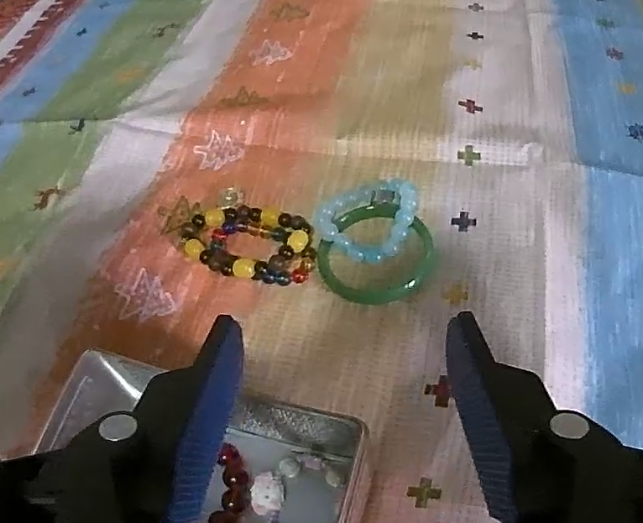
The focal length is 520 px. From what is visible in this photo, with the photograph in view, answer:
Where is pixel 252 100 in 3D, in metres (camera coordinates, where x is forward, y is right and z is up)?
(0.421, -0.060, 0.135)

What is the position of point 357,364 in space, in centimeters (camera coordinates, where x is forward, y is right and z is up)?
(28.3, 1.9, -5.7)

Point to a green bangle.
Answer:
[376, 270]

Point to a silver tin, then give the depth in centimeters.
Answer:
(86, 379), 23.1 centimeters

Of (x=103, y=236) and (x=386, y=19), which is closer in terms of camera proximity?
(x=103, y=236)

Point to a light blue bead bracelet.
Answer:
[368,220]

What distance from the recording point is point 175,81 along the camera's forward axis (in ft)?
1.475

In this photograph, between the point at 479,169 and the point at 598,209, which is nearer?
the point at 598,209

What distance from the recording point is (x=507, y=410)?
8.5cm

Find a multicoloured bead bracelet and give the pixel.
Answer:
(250, 245)

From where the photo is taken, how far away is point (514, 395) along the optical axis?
8.8 cm

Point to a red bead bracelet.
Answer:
[235, 491]

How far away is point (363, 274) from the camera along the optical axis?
31.5 centimetres

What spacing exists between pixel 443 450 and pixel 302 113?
0.277 m

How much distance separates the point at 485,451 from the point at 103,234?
1.071ft

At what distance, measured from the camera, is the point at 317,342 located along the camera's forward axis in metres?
0.293

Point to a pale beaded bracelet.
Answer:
(284, 489)

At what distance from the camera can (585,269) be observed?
0.952 ft

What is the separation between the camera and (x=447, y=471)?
0.773ft

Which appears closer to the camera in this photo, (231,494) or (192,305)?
(231,494)

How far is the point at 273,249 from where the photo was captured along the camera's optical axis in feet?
1.104

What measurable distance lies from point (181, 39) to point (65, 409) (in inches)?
16.12

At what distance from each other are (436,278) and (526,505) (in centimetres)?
24.2
